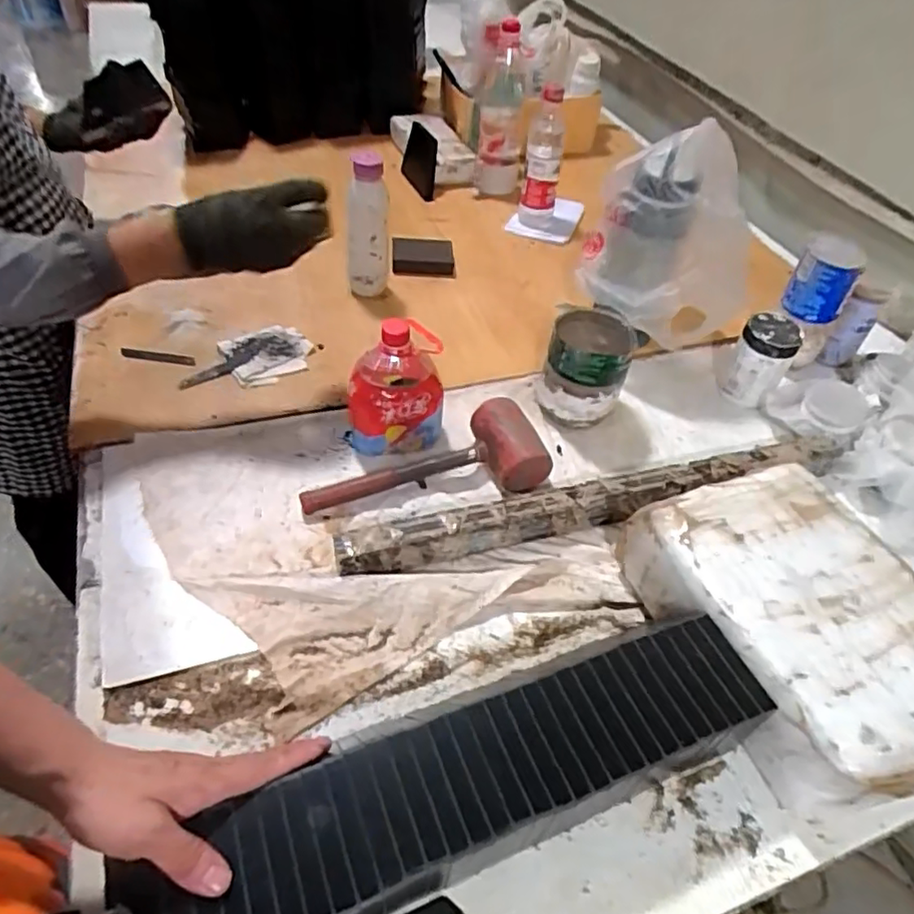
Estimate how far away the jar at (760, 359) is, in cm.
86.5
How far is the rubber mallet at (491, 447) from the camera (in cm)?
70.6
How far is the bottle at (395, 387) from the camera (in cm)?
73.5
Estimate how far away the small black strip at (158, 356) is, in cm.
82.9
